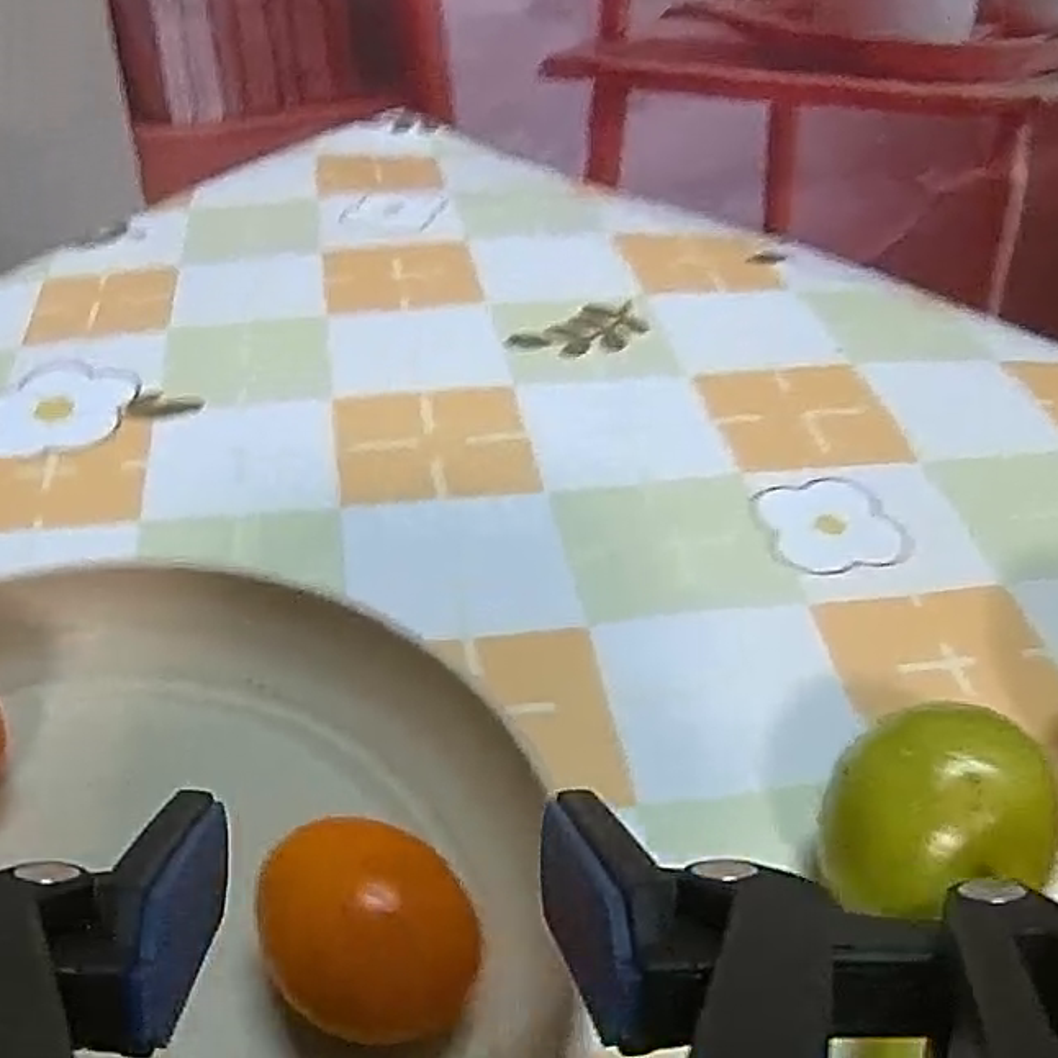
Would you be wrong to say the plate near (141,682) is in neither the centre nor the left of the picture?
yes
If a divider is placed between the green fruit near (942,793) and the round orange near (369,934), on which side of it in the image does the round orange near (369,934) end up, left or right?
left
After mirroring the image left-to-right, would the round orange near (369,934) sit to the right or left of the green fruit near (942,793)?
right
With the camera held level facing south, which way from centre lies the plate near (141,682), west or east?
east
